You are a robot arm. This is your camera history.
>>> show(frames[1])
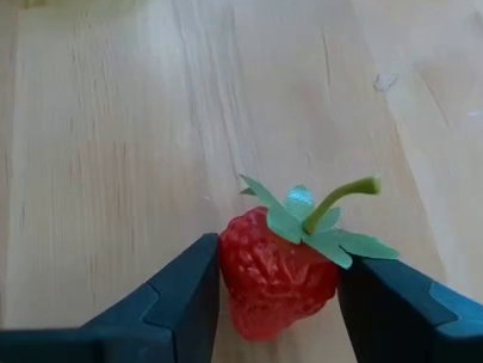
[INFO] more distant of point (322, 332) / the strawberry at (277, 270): point (322, 332)
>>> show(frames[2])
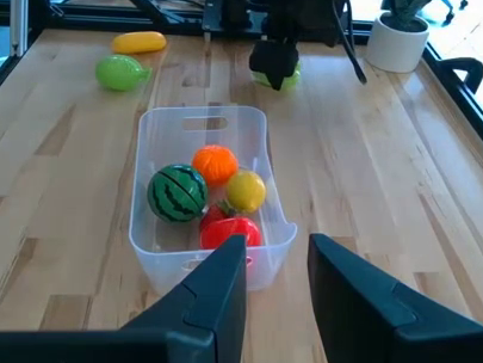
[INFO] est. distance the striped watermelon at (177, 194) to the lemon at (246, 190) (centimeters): 7.1
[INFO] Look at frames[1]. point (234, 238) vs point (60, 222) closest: point (234, 238)
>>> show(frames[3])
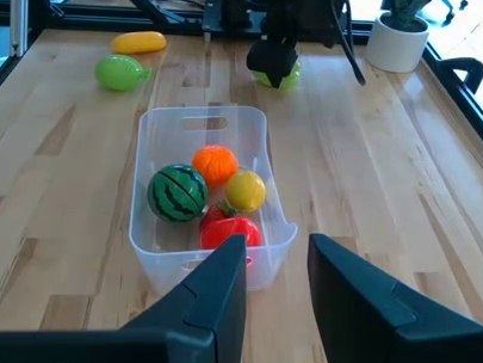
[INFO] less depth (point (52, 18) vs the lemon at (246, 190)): lemon at (246, 190)
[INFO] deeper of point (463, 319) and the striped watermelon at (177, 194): striped watermelon at (177, 194)
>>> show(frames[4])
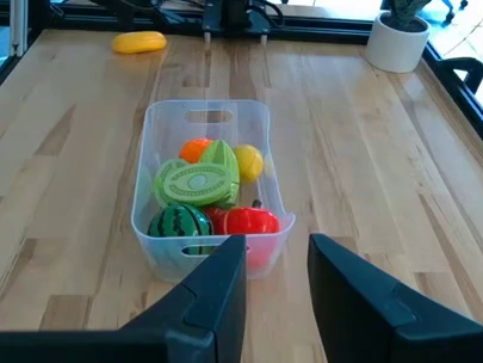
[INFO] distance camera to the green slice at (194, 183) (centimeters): 38.0
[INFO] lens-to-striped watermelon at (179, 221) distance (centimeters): 34.7
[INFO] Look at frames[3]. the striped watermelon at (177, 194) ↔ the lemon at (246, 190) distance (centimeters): 7.1
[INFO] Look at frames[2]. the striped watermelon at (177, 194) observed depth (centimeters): 38.7
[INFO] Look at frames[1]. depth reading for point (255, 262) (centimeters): 9.1
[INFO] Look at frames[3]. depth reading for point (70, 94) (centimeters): 55.5
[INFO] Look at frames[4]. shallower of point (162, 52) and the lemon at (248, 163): lemon at (248, 163)
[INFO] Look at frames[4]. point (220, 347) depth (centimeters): 6.2
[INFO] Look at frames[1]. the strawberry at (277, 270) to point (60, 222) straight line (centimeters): 7.5
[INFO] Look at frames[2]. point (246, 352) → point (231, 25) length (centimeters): 59.9
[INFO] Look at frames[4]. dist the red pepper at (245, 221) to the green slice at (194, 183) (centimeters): 6.7
